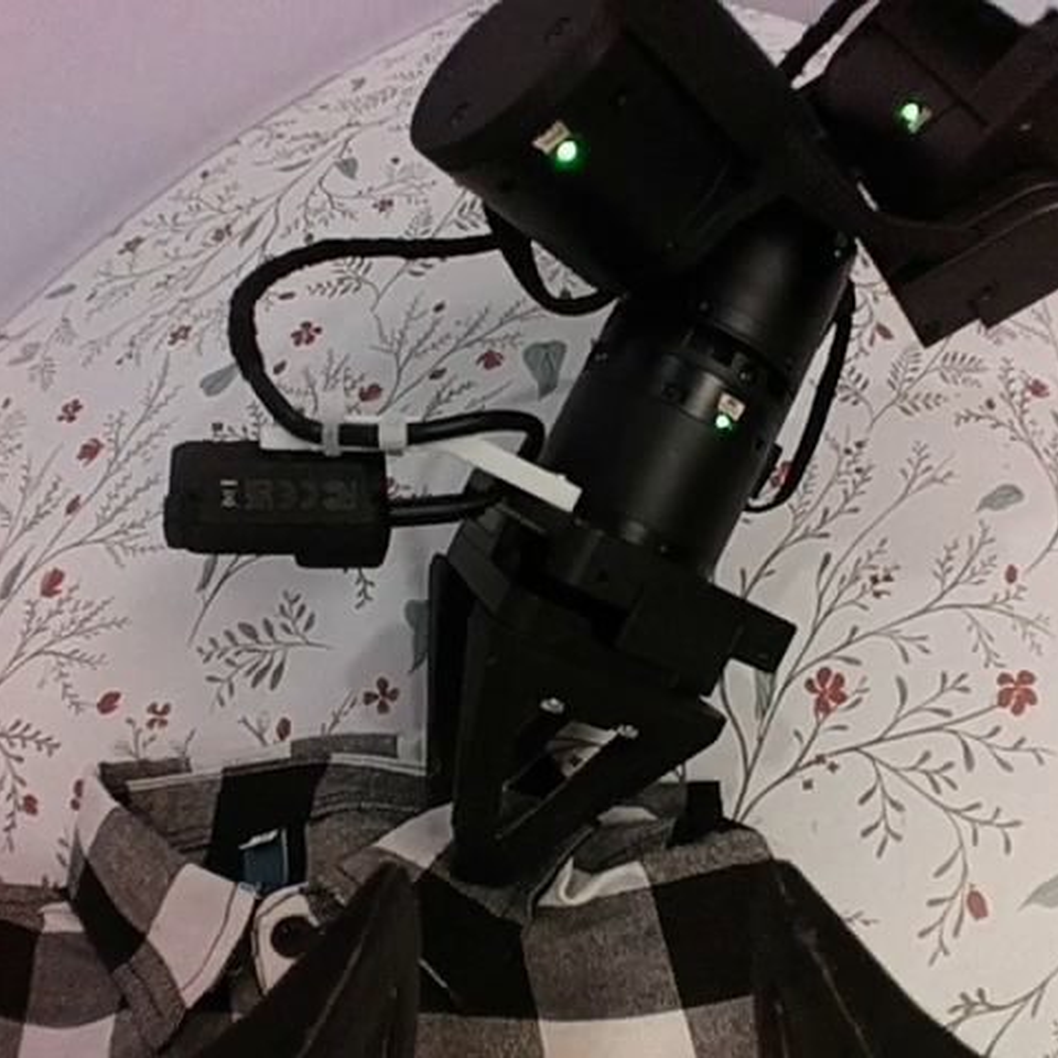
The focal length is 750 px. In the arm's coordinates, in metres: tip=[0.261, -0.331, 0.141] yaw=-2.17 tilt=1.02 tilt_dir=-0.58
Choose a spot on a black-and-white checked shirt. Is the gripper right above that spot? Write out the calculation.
Black-and-white checked shirt: pixel (613, 953)
Going straight down, the gripper lands at: (600, 925)
Error right in the picture: about 0.003 m
Error up in the picture: about -0.009 m
Picture right, in the arm's axes = (cos(yaw), sin(yaw)) = (cos(-2.17), sin(-2.17)) = (-0.564, -0.826)
Picture up, in the arm's axes = (-sin(yaw), cos(yaw)) = (0.826, -0.564)
Move = error right * picture right + error up * picture up = 0.003 * (-0.564, -0.826) + (-0.009) * (0.826, -0.564) = (-0.009, 0.003) m
Target = tip + move = (0.261, -0.331) + (-0.009, 0.003) = (0.252, -0.328) m
Length of the move = sqrt((-0.009)^2 + 0.003^2) = 0.009 m
Lined up (within 0.02 m)? 0.009 < 0.02, so yes
